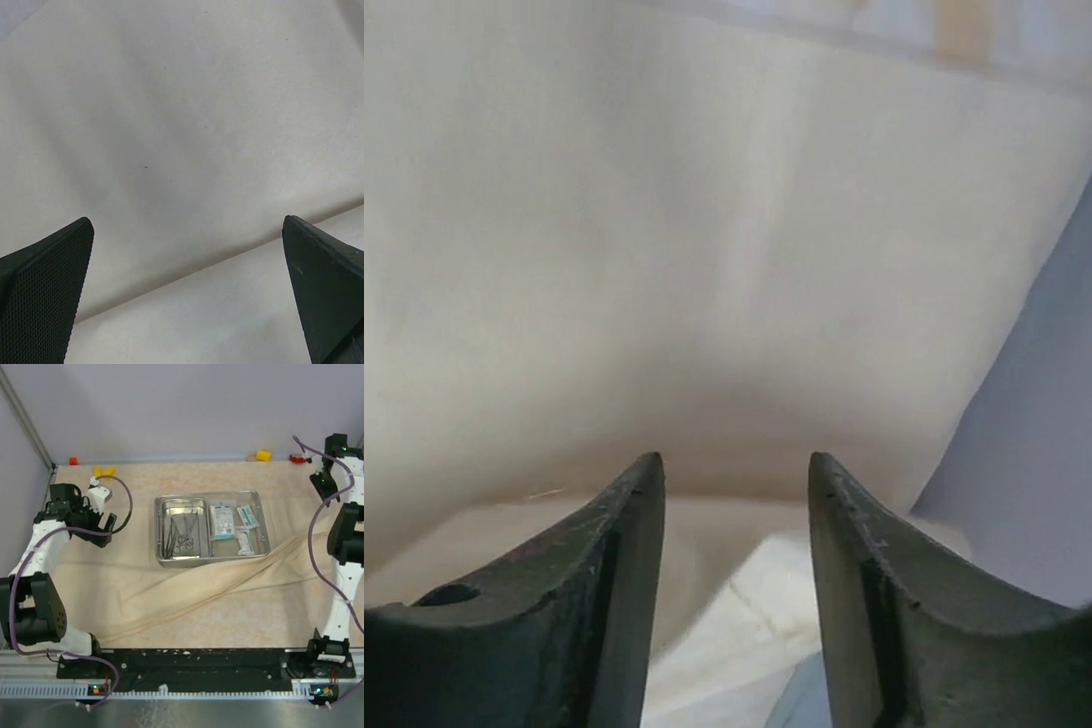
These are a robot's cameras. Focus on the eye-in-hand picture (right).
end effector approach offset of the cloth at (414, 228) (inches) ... 2
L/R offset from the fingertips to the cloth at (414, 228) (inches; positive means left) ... 3
